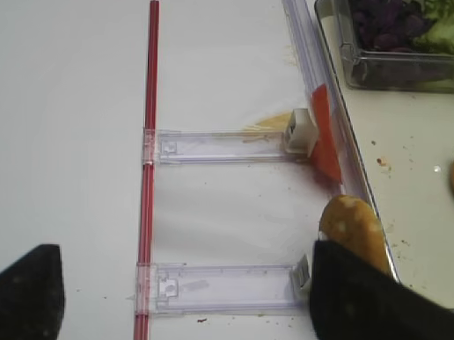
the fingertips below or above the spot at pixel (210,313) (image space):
above
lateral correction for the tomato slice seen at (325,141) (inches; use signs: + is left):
-4.6
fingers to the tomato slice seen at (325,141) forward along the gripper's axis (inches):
9.4
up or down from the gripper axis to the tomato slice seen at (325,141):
down
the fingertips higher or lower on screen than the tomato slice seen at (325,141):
lower
